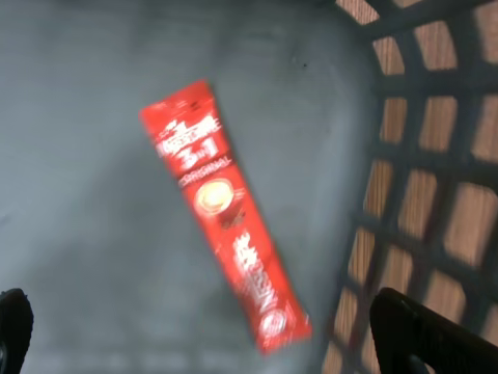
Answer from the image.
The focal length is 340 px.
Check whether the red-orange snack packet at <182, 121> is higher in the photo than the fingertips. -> yes
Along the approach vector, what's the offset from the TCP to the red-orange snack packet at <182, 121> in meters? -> 0.083 meters
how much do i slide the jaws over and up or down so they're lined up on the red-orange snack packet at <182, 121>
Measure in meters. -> left 0.010 meters, up 0.031 meters
